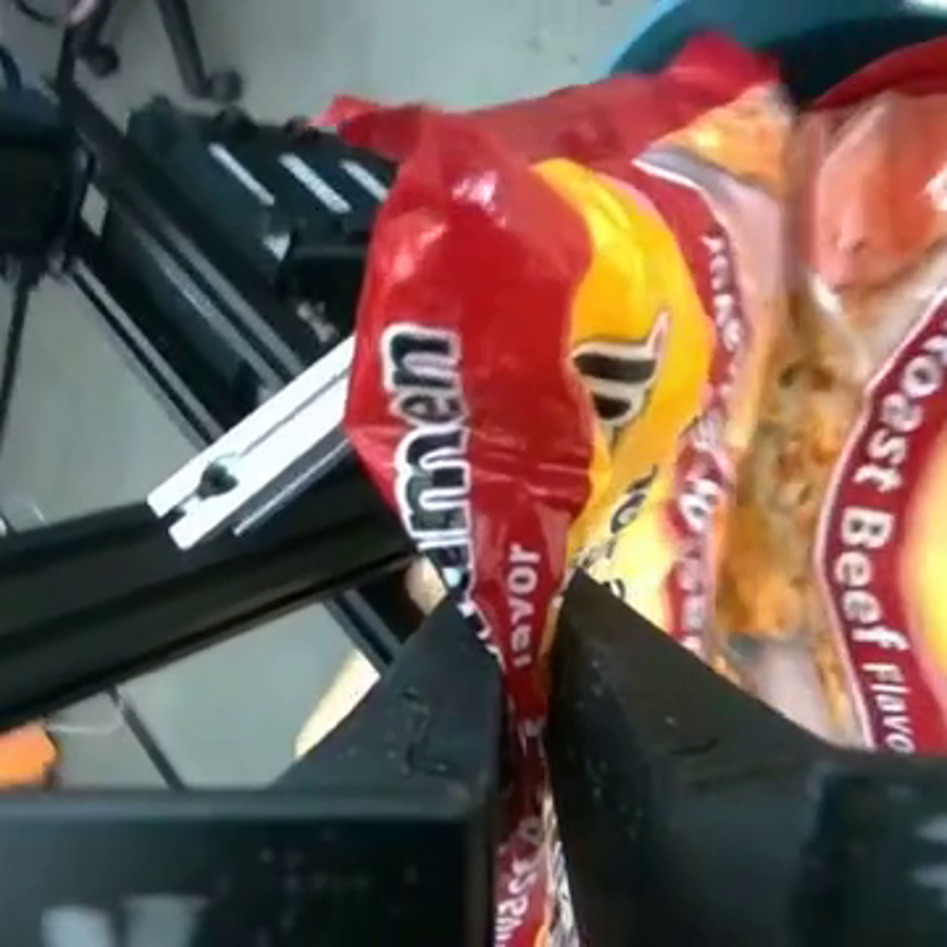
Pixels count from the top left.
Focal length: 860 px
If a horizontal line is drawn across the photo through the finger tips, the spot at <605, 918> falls below it.
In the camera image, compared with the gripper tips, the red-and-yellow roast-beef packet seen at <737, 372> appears higher.
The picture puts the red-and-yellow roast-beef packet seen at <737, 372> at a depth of 12.8 cm.
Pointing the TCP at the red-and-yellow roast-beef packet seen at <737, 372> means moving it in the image up.
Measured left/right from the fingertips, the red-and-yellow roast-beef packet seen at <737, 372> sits 3.7 cm right.
